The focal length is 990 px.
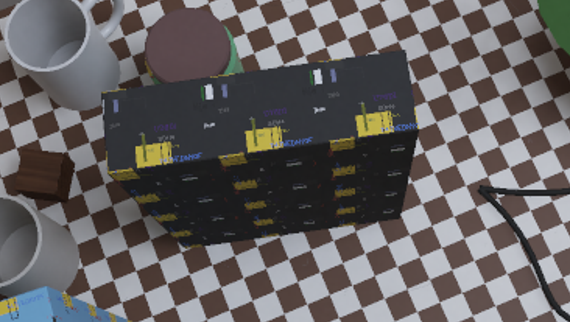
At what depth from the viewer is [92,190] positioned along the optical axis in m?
0.909

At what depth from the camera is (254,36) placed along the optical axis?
36.83 inches

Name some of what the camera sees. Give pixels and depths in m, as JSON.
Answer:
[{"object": "mug", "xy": [5, 249], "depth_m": 0.897}]

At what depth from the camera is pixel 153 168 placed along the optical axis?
2.020 ft

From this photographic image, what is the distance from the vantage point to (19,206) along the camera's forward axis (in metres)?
0.827

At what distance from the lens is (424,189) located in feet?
2.912

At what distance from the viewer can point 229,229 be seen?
2.722 ft

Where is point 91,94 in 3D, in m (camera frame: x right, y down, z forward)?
(-0.174, -0.060, 0.897)

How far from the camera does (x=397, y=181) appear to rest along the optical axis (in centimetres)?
73.5

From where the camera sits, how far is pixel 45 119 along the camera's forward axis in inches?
36.60
